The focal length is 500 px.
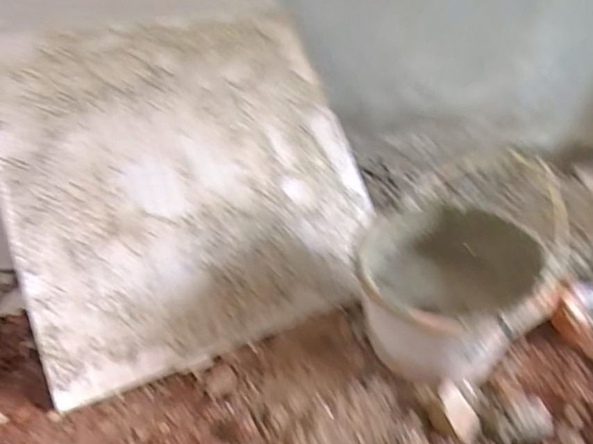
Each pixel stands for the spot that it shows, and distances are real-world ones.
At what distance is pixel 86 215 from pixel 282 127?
1.264 ft

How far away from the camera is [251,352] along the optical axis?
0.790 metres

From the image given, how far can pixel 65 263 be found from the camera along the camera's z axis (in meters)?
0.751

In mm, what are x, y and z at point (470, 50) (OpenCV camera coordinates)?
(374, -369, 1066)

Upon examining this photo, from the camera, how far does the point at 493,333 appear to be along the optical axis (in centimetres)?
72.4

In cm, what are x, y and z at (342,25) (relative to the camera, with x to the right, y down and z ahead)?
(9.0, -38.2, 96.4)

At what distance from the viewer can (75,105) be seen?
824 mm

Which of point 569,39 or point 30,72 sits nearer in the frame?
point 30,72

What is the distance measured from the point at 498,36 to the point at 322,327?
0.719 m

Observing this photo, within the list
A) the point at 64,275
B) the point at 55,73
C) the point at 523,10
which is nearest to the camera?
the point at 64,275

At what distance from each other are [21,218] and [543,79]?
1.083 m

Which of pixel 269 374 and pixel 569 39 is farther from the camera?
pixel 569 39

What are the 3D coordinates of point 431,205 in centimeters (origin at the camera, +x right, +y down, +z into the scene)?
(20.8, -2.5, 76.5)

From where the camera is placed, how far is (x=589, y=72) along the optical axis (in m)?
1.109

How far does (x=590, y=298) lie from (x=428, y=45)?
59.1cm

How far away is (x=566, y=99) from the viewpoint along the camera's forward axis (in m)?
1.151

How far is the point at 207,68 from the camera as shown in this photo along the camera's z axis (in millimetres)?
890

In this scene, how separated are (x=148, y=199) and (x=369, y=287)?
0.387 m

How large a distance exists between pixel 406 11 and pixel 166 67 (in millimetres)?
482

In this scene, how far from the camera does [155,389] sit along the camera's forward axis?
741mm

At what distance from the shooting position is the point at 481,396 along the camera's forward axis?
2.420ft

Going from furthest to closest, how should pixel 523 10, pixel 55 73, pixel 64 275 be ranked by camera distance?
pixel 523 10 → pixel 55 73 → pixel 64 275

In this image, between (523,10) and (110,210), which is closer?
(110,210)
